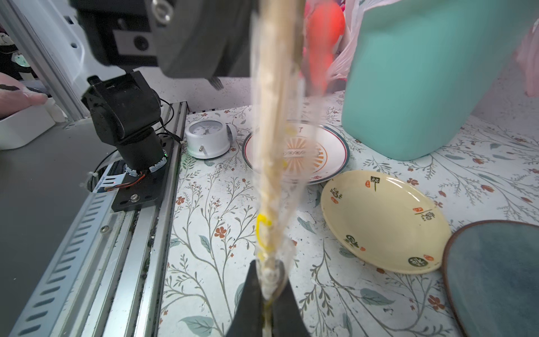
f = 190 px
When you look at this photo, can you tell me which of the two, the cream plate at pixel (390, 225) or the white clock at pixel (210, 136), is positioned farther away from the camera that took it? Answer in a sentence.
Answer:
The white clock is deeper.
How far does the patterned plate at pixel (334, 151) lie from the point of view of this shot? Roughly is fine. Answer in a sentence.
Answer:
It's roughly 14 inches from the lens.
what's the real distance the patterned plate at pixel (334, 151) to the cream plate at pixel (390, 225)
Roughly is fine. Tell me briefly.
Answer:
Looks like 6 inches.
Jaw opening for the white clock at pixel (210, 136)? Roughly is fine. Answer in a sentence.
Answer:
I'd put it at 4 inches.
